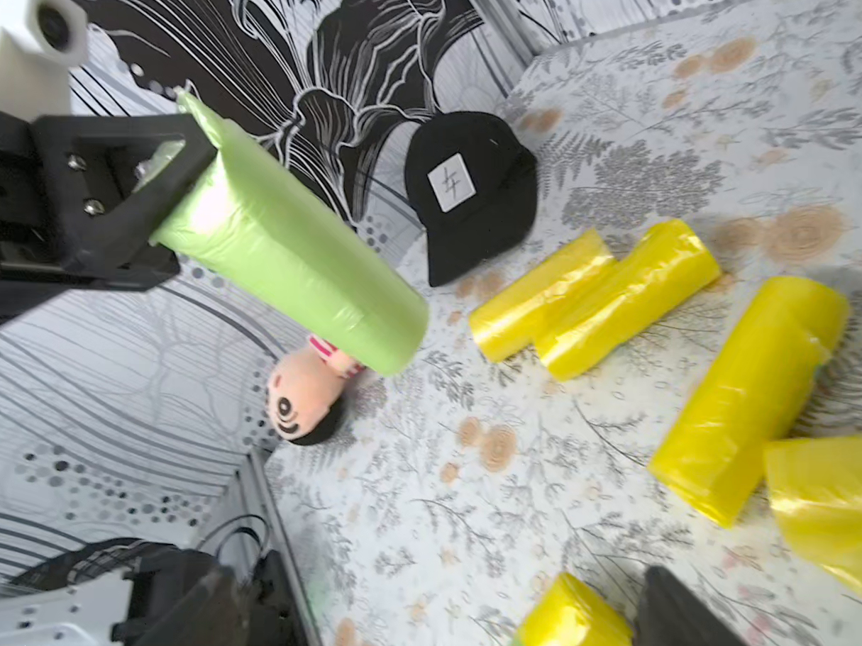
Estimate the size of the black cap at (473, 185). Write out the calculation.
Physical size ~ 18.2 cm
Edge pixels: (455, 112), (491, 257)
Apparent size = sqrt((491 - 455)**2 + (257 - 112)**2) = 149 px
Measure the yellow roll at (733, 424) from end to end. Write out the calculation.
Physical size ~ 13.2 cm
Edge pixels: (687, 501), (820, 284)
Apparent size = sqrt((820 - 687)**2 + (501 - 284)**2) = 255 px
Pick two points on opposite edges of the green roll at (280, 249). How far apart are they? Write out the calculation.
Physical size ~ 5.7 cm
Edge pixels: (254, 295), (313, 194)
Apparent size = sqrt((313 - 254)**2 + (295 - 194)**2) = 117 px
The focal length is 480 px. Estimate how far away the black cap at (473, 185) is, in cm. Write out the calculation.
Depth = focal length * physical size / apparent size = 480 * 18.2 / 149 = 58.6 cm
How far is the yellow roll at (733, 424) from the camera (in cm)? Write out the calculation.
Depth = focal length * physical size / apparent size = 480 * 13.2 / 255 = 24.8 cm
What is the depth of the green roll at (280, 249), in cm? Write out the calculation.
Depth = focal length * physical size / apparent size = 480 * 5.7 / 117 = 23.4 cm
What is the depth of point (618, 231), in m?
0.439
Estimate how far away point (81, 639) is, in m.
0.360
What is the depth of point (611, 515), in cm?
31.8
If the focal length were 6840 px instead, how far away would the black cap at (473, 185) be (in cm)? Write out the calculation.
Depth = focal length * physical size / apparent size = 6840 * 18.2 / 149 = 835.5 cm
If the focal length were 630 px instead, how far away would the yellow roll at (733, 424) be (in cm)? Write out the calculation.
Depth = focal length * physical size / apparent size = 630 * 13.2 / 255 = 32.6 cm
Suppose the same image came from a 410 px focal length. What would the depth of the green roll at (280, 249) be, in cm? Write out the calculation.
Depth = focal length * physical size / apparent size = 410 * 5.7 / 117 = 20.0 cm
